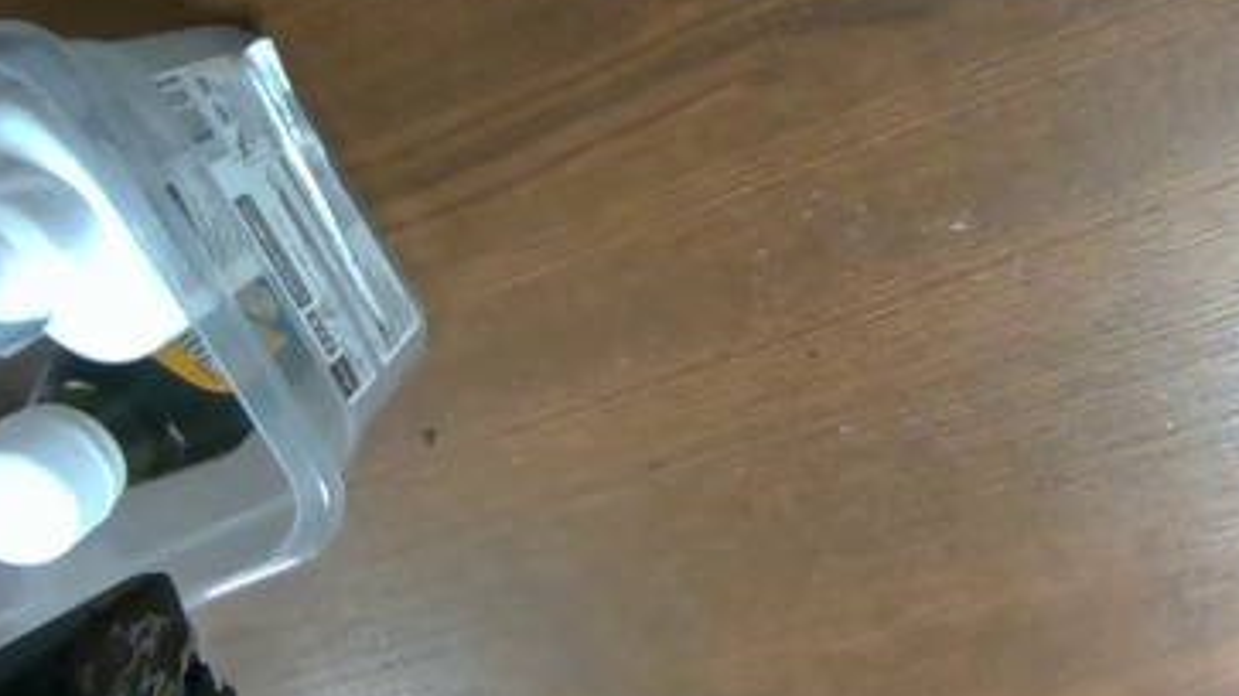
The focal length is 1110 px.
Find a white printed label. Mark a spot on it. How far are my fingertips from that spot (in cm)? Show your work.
Where the fingertips would meet: pixel (718, 639), depth ≈ 9.5 cm
White printed label: pixel (203, 87), depth ≈ 26.8 cm
Forward = object depth − fingertip depth = 26.8 − 9.5 = 17.3 cm
Right of the fingertips ≈ -12.5 cm
Down from the fingertips ≈ -7.0 cm
Straight-line distance = √(forward² + right² + down²) = √(17.3² + (-12.5)² + (-7.0)²) = 22.5 cm
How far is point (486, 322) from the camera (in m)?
0.336
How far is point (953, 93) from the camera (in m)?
0.301
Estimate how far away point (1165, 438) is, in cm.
32.6
